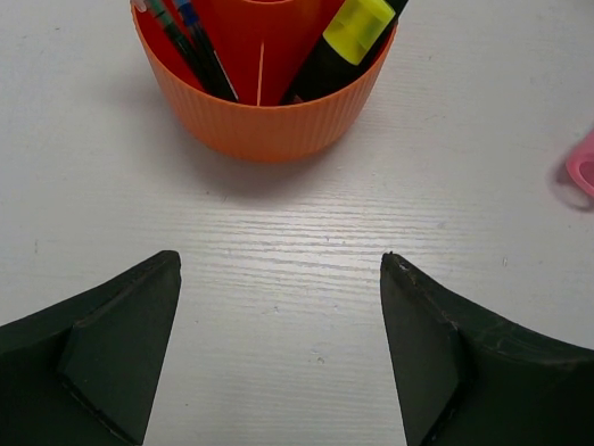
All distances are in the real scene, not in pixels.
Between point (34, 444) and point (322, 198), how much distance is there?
254mm

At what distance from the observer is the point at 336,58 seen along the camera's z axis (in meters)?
0.24

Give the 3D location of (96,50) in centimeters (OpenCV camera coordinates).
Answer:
(-15.3, -13.1, 33.4)

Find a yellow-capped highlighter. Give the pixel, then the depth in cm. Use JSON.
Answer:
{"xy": [354, 24], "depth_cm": 22.6}

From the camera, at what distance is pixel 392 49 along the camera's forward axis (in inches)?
13.75

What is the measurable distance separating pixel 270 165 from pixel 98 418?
0.24 metres

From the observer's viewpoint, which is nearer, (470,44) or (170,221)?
(170,221)

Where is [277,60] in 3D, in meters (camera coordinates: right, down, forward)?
(-0.011, -0.089, 0.243)

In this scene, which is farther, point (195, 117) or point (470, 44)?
point (470, 44)

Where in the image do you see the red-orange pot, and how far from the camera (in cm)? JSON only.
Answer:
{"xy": [262, 122], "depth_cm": 23.5}

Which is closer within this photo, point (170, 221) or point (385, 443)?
point (385, 443)

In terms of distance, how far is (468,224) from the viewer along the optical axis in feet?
1.03

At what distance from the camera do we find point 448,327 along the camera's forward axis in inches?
3.32

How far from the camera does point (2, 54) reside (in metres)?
0.33

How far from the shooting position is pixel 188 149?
0.32 m

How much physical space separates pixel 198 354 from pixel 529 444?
0.24 m

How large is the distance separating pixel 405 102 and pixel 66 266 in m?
0.27

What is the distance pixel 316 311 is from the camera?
29.1 centimetres

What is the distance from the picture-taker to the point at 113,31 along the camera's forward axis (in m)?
0.34
